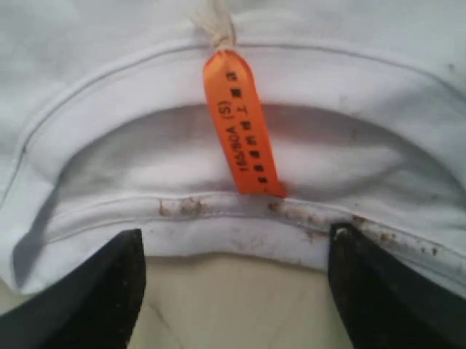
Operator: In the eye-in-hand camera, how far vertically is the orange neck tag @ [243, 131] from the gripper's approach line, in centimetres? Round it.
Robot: up: 4
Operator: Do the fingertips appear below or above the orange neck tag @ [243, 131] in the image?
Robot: below
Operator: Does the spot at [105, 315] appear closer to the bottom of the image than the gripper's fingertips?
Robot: yes
